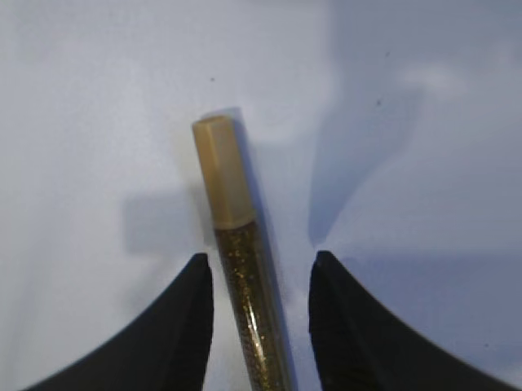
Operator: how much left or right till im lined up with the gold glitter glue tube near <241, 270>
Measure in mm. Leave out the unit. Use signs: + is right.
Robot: -6
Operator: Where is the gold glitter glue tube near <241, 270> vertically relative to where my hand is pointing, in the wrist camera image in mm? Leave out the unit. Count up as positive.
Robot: -3
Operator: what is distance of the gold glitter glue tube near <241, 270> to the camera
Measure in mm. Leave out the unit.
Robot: 124
